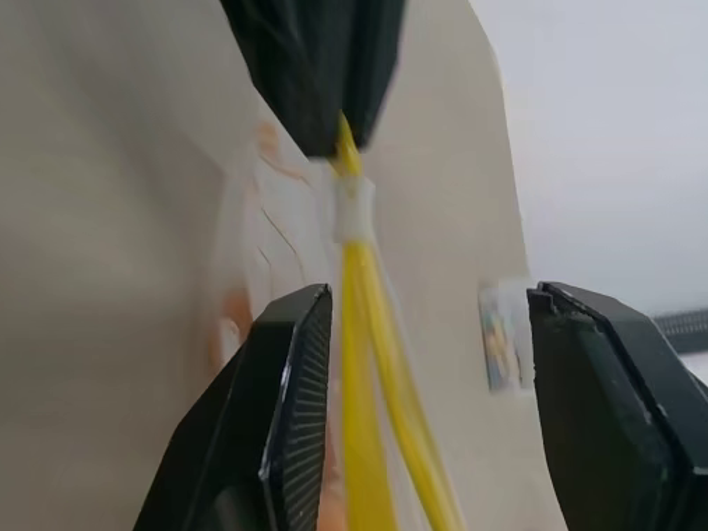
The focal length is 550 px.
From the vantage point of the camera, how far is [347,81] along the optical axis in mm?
110

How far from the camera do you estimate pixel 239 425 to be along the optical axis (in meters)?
0.064

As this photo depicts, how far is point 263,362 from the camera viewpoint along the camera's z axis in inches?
2.77

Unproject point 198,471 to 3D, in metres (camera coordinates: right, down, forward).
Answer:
(-0.017, 0.022, 0.061)

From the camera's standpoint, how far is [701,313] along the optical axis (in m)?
0.818

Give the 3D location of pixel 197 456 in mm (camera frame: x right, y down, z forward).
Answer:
(-17, 21, 62)

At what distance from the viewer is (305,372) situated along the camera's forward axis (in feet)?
0.237

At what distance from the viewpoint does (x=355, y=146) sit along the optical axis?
0.114 metres

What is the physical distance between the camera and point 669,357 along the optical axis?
6.5cm

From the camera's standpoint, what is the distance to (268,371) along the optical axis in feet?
0.227

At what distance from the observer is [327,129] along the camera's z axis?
0.109m
